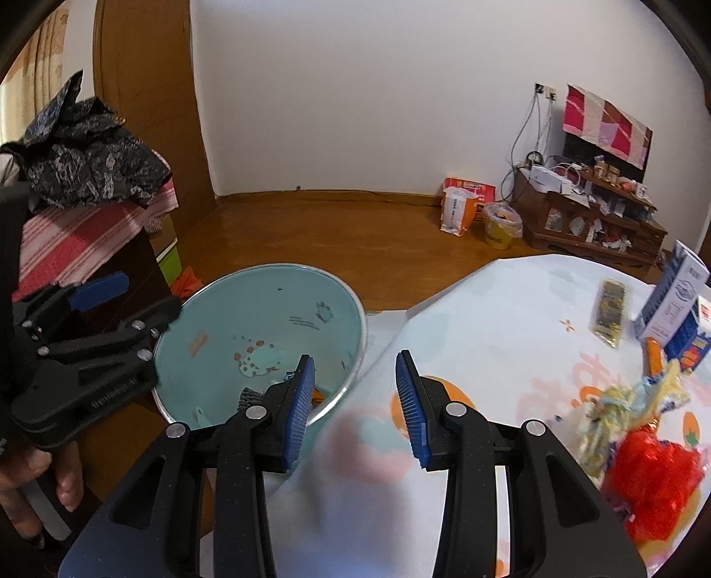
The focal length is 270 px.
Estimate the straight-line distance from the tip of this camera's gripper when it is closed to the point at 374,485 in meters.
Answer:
0.08

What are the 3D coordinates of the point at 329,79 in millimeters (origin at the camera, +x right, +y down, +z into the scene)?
(-153, -1399, 1410)

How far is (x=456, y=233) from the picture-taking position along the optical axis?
1.56m

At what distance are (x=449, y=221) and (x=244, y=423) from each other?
5.474ft

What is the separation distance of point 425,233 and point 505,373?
1.50m

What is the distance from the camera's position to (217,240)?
1.64m

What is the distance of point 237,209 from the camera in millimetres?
1992

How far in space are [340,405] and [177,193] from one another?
1999 millimetres

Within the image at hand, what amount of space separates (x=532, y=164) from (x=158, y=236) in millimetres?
2321

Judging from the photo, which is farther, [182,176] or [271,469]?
[182,176]

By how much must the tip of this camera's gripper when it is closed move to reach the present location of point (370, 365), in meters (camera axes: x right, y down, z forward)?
(0.015, 0.027, 0.099)

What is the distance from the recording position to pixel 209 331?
31.6 centimetres

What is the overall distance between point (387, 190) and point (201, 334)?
1855 mm

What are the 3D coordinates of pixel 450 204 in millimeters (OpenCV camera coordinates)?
(578, -512, 1487)

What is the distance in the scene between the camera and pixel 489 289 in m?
0.26

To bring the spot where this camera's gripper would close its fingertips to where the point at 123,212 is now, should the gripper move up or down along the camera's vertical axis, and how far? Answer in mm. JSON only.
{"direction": "up", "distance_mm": 221}

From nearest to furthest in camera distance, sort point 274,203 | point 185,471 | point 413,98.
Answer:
point 185,471, point 413,98, point 274,203

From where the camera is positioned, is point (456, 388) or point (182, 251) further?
point (182, 251)

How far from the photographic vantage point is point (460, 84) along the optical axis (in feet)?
4.21

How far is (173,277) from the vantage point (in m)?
1.26

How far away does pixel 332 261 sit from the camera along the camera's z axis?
1.41 meters

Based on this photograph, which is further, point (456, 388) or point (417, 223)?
point (417, 223)

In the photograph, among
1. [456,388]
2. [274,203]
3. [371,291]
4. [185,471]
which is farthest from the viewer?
[274,203]

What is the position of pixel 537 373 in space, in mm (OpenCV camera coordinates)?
(155, 69, 184)

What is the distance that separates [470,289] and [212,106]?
7.464ft

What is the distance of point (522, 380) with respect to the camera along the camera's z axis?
7.11 inches

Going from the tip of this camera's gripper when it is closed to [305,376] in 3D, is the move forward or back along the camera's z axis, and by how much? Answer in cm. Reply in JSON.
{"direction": "back", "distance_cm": 2.5}
